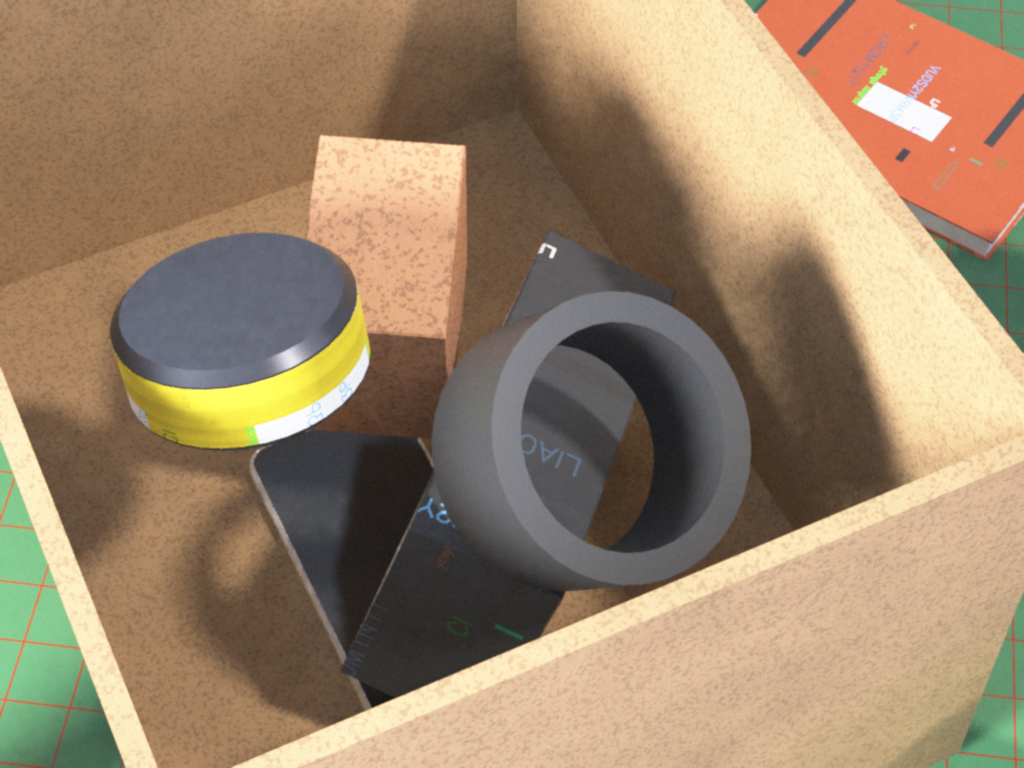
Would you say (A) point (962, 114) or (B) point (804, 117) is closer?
(B) point (804, 117)

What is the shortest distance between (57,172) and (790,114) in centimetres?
35.4

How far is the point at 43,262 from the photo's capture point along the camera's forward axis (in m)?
0.91

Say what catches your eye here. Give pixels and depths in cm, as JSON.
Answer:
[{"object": "can", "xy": [241, 341], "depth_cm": 64.0}]

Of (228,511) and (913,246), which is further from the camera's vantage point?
(228,511)

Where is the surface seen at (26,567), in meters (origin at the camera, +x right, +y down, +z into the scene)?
(-0.205, 0.078, 0.824)

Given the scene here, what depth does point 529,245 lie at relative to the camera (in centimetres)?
92.5

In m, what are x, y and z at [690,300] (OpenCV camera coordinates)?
(0.078, -0.036, 0.847)

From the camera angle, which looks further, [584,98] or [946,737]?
[584,98]

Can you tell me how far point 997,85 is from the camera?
38.20 inches

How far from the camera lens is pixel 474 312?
901 millimetres

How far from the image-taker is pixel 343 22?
2.892 ft

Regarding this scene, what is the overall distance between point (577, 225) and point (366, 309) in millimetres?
244

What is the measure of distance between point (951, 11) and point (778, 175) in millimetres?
354

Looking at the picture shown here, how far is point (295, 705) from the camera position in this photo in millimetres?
782

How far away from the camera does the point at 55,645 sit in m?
0.80

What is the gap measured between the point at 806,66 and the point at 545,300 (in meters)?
0.28

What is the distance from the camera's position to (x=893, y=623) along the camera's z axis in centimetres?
64.0
